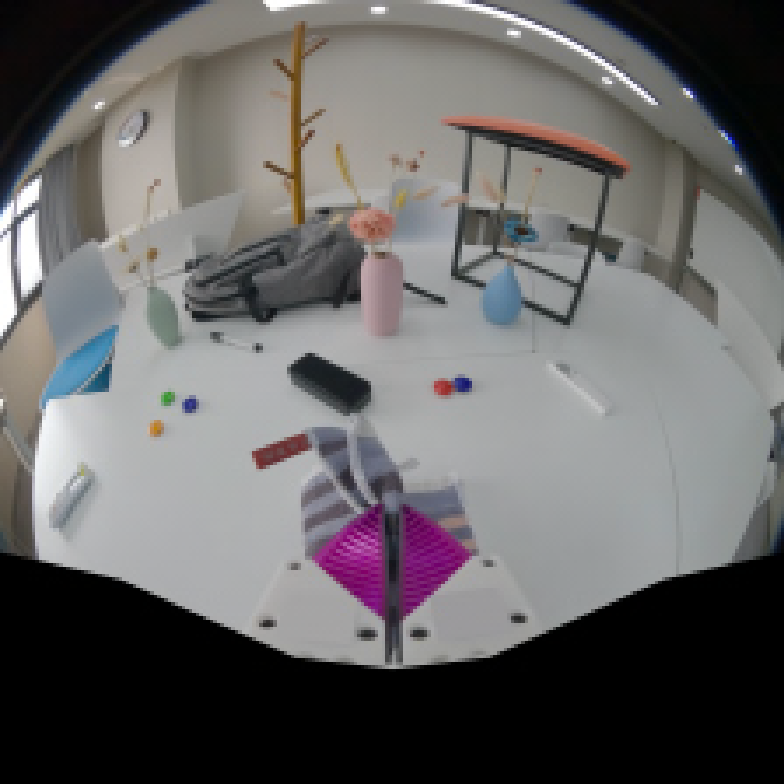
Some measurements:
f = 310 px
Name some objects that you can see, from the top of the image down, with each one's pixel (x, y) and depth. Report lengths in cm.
1. gray backpack: [313, 260]; 58.3 cm
2. pink vase: [379, 274]; 48.6 cm
3. blue vase: [502, 299]; 57.3 cm
4. green vase: [162, 316]; 48.9 cm
5. white marker: [582, 386]; 46.5 cm
6. black case: [341, 390]; 41.8 cm

